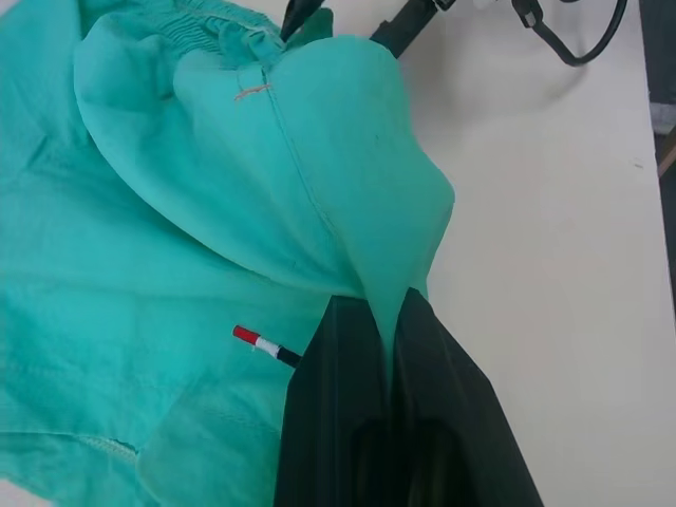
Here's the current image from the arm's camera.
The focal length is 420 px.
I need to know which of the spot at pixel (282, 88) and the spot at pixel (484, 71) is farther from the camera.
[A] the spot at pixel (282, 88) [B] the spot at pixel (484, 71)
[B] the spot at pixel (484, 71)
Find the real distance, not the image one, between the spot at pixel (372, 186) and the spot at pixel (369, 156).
0.9 centimetres
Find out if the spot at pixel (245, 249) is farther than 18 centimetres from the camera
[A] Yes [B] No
[B] No
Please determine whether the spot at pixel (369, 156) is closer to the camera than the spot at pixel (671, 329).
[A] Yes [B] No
[A] Yes
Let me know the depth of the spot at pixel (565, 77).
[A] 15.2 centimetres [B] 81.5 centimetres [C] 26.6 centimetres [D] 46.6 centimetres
[C] 26.6 centimetres
